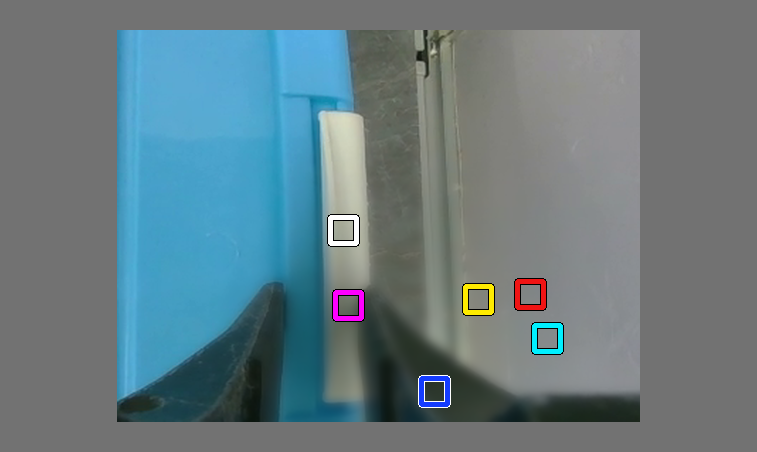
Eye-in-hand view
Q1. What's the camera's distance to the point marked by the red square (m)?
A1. 0.355

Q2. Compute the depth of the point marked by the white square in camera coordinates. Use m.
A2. 0.152

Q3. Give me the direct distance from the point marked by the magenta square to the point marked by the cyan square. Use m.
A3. 0.223

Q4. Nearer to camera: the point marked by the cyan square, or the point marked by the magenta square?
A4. point marked by the magenta square

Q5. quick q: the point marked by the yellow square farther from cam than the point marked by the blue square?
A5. Yes.

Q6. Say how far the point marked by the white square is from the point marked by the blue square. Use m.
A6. 0.077

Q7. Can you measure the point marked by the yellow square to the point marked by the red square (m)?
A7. 0.058

